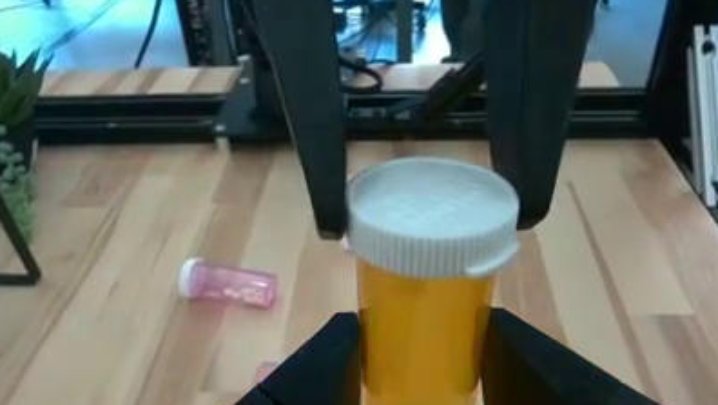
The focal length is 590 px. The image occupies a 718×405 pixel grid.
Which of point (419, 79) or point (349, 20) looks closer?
point (419, 79)

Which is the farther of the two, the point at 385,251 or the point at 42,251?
the point at 42,251

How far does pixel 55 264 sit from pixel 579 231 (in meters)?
0.40

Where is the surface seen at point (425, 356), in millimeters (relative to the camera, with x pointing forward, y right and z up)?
(90, 10, -24)

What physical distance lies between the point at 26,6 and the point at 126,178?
383.5 centimetres

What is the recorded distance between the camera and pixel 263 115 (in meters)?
0.58

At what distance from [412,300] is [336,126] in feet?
0.09

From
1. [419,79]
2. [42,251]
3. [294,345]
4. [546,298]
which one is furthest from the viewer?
[419,79]

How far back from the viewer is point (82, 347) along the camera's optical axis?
1.219ft

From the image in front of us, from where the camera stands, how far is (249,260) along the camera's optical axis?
43.7 centimetres

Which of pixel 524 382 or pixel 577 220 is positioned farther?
pixel 577 220

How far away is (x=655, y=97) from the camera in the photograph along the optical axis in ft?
1.79

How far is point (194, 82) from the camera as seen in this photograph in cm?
70.2

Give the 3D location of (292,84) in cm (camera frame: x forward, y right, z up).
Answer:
(9.0, -1.0, 1.8)

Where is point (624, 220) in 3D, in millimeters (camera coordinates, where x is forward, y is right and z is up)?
(459, 209, -15)

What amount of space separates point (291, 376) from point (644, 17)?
11.753 feet

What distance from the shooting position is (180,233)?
1.536 ft

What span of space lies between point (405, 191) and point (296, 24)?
30 millimetres

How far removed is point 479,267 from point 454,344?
1.5 cm

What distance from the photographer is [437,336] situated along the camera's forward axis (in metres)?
0.09

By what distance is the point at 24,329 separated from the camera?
387 mm

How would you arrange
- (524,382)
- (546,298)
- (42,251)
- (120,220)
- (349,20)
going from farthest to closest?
(349,20) > (120,220) > (42,251) > (546,298) > (524,382)

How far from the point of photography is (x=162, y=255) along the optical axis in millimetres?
447
